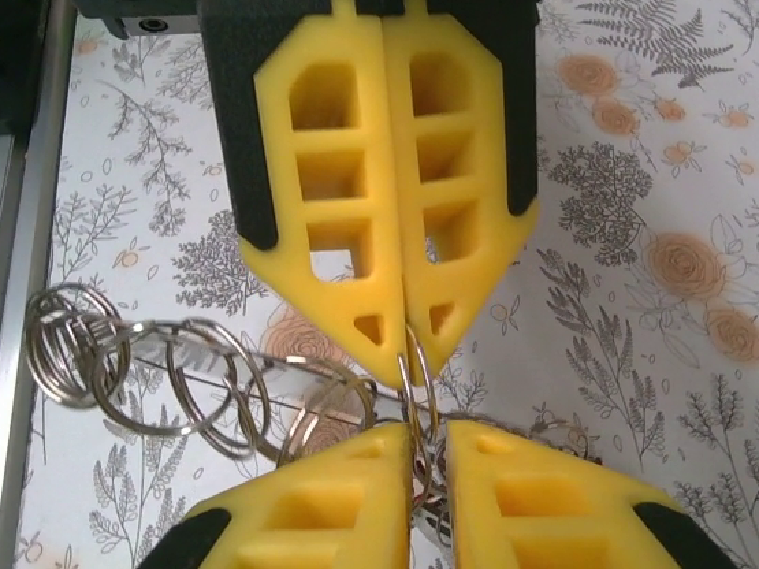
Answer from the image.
how far left or right do the fingers have to go to be in line with the metal strip at [7, 428]
(Unit: centimetres) Reply in plain English. -> The TCP must translate sideways to align with the metal strip at [7, 428], by 16.9 centimetres to the left.
How far past the fingertips, in the pointing direction, is the metal strip at [7, 428]? (Unit: centimetres) Reply in plain English. -> For the fingertips to be even with the metal strip at [7, 428], the arm must advance 9.4 centimetres.
